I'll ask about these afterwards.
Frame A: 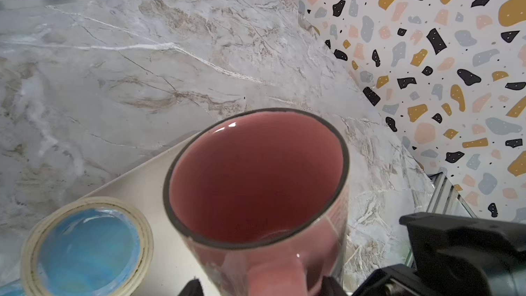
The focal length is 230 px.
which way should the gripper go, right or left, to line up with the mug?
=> left
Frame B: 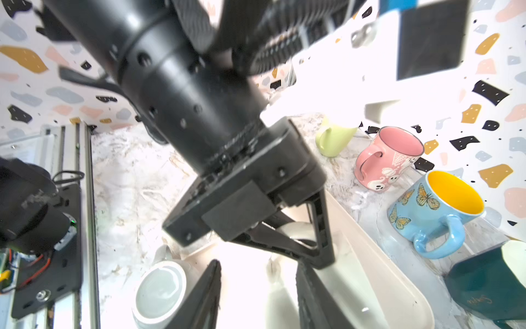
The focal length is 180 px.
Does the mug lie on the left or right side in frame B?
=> right
